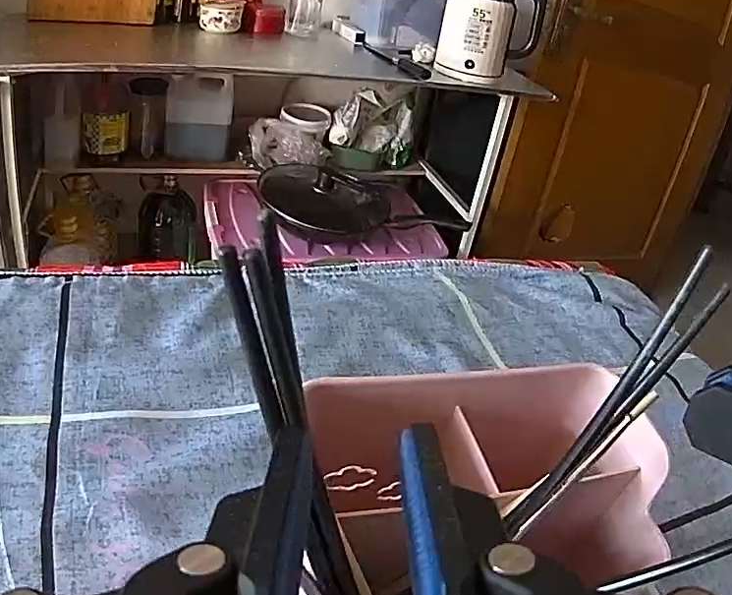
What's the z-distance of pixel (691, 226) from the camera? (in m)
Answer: 2.783m.
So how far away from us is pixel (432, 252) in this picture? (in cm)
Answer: 137.2cm.
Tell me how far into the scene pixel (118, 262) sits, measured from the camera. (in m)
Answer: 1.472m.
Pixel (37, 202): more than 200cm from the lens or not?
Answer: No.
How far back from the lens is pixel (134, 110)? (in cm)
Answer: 127.9cm.
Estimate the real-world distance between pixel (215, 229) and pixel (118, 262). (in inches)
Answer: 13.9in.
